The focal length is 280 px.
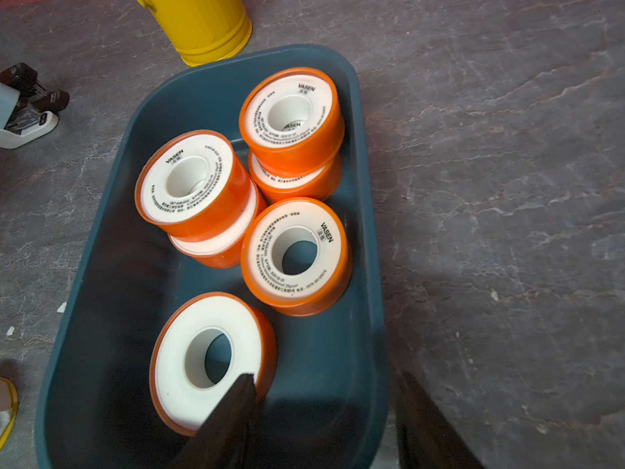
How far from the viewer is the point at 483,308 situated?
0.165 m

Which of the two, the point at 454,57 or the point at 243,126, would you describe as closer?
the point at 243,126

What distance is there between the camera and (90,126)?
1.069 ft

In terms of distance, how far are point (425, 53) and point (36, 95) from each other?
434 mm

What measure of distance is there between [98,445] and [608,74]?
39.7cm

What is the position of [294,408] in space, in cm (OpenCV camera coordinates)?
(-1.0, 9.5, 16.5)

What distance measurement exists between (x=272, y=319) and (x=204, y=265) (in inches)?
2.69

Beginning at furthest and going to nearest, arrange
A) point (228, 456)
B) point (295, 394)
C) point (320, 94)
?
point (320, 94) > point (295, 394) > point (228, 456)

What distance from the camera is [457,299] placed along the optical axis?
17.0 cm

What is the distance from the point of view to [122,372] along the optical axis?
0.551 feet

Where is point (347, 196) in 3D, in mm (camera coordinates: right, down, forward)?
(27, -27, 212)

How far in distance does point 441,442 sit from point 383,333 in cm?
4.8

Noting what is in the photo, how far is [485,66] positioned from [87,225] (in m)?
0.382

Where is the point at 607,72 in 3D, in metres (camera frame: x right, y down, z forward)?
(0.226, -0.115, 0.204)

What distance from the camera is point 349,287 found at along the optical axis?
182 millimetres

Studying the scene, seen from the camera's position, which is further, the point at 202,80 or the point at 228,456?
the point at 202,80

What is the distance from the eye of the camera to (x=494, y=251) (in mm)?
175

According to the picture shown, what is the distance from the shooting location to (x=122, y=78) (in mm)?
349

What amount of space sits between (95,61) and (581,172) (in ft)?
1.785

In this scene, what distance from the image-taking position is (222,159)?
185mm

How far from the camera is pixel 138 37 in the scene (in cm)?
37.9

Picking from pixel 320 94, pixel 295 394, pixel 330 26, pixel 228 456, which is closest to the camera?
pixel 228 456

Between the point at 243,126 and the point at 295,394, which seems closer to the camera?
the point at 295,394
